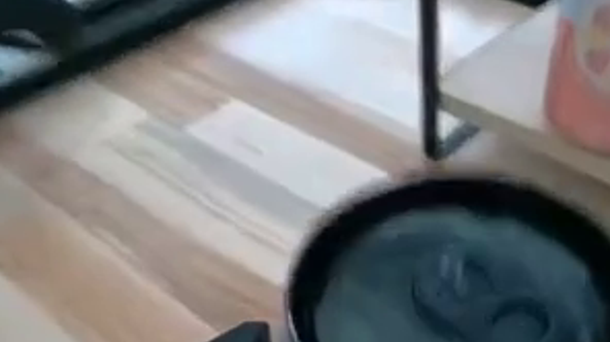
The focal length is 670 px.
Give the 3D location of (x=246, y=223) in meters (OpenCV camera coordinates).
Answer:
(-0.029, 0.028, 0.353)

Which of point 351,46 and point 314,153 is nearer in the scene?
point 314,153

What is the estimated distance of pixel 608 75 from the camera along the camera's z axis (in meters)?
0.265

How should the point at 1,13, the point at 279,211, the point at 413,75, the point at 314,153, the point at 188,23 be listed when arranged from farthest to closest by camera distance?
the point at 188,23 → the point at 413,75 → the point at 314,153 → the point at 279,211 → the point at 1,13

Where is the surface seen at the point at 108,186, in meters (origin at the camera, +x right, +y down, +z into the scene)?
(-0.108, 0.010, 0.391)

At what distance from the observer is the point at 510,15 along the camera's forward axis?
504 millimetres

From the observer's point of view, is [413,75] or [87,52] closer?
[413,75]

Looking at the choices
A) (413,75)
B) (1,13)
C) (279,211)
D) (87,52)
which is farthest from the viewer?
(87,52)

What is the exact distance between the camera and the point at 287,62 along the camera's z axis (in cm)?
47.9

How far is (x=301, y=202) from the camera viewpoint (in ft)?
1.186

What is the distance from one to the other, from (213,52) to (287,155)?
0.461 ft

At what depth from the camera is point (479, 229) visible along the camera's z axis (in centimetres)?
10.6

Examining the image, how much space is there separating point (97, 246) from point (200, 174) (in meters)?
0.070

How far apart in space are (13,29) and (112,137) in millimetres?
201

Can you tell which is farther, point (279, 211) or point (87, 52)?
point (87, 52)

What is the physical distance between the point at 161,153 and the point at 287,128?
0.075m

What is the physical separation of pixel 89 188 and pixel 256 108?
112 mm

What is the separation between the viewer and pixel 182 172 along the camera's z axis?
0.394 metres

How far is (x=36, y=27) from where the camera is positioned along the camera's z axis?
0.744ft

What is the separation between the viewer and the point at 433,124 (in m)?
0.365

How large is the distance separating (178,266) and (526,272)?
0.839 ft

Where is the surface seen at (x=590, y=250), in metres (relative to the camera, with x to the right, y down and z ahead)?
(0.044, 0.012, 0.098)

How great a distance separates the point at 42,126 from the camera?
44.4cm
